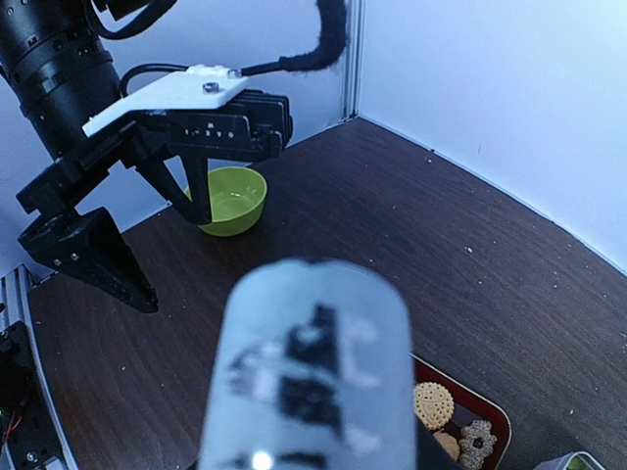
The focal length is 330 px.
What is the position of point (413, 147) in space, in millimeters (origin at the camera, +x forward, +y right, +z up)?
(604, 182, 163)

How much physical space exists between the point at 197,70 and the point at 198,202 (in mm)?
104

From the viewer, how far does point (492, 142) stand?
517mm

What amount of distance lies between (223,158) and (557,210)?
0.564 m

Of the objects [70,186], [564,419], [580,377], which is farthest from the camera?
[580,377]

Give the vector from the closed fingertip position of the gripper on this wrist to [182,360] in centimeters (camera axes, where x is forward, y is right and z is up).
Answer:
(21.6, -14.3, -7.8)

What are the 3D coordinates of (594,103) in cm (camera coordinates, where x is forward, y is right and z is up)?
(34.4, 40.4, 19.0)

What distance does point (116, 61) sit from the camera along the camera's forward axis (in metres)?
0.351

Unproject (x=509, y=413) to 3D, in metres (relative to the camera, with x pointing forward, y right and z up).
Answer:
(0.265, 0.195, -0.184)

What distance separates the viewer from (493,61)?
43.8 centimetres

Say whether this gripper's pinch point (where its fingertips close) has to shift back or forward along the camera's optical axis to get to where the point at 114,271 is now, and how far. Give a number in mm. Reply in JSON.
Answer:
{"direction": "forward", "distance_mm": 47}

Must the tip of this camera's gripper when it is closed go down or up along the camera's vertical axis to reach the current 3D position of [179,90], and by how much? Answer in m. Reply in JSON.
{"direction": "up", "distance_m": 0.115}

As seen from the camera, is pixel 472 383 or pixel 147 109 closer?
pixel 147 109

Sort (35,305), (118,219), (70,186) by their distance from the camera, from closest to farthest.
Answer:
(70,186), (35,305), (118,219)

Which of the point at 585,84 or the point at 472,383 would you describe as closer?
the point at 472,383

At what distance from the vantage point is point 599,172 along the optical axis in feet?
1.257

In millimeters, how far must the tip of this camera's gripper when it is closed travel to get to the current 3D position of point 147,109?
136

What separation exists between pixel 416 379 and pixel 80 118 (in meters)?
0.335

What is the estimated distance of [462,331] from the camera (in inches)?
13.27

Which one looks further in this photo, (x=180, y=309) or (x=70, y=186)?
(x=180, y=309)

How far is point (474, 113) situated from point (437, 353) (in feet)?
1.369

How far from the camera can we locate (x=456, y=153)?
23.18 inches

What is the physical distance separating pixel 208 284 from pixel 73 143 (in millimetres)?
271

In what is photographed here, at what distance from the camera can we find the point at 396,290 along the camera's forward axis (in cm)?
37.8

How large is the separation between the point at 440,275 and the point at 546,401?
0.203 m

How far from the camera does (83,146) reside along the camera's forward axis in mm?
120

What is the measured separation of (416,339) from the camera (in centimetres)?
33.2
